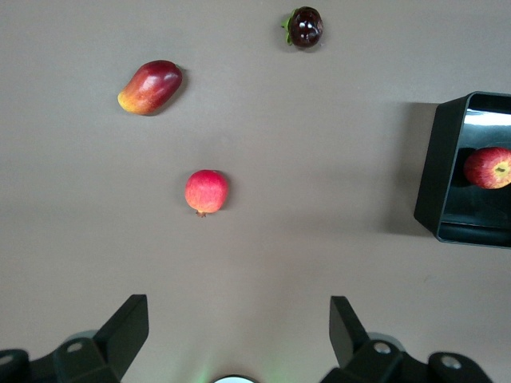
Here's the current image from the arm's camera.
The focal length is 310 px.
- What move do the gripper fingers need, in their own frame, to reach the pomegranate at pixel column 206, row 189? Reply in plain English.
- 3.2 inches to the left, 1.5 inches up and 15.0 inches forward, relative to the hand.
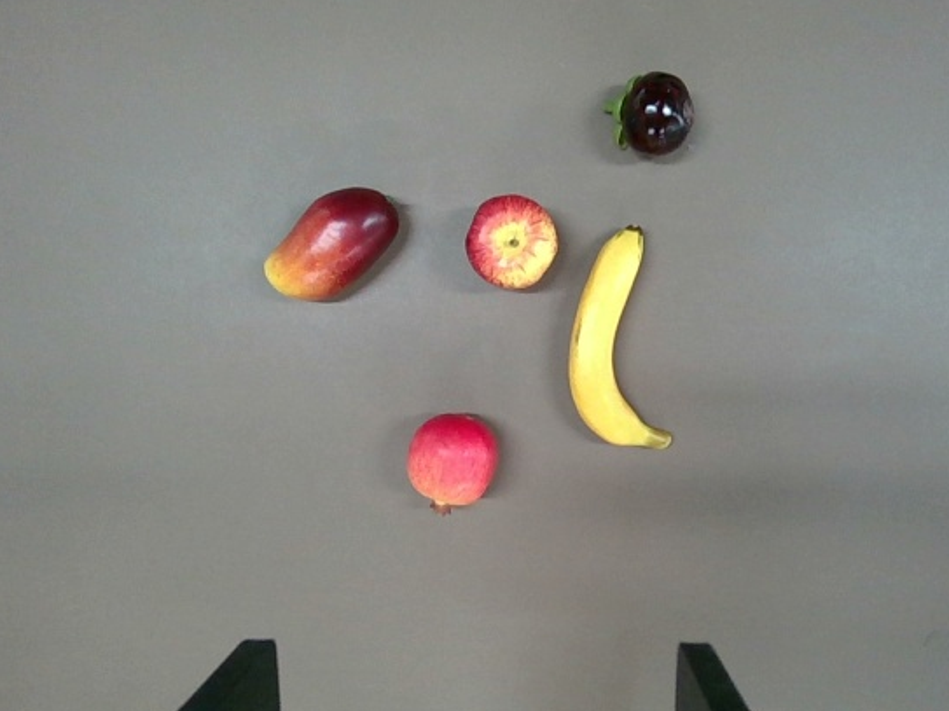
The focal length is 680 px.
- What move do the gripper fingers need, in their own frame, to reach the pomegranate at pixel column 453, row 449? Reply in plain English.
- 1.8 inches to the left, 0.2 inches up and 15.5 inches forward, relative to the hand.
